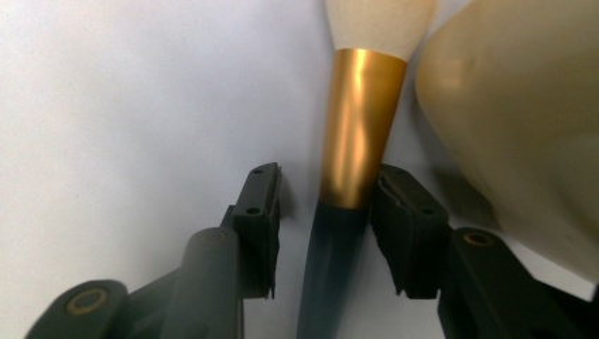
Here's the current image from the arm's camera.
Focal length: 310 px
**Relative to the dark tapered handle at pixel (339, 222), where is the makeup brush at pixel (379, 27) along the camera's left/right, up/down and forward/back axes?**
1.0 cm to the right, then 5.5 cm up, then 1.0 cm back

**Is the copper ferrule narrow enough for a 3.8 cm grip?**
Yes

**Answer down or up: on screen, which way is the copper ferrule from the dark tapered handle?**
Up

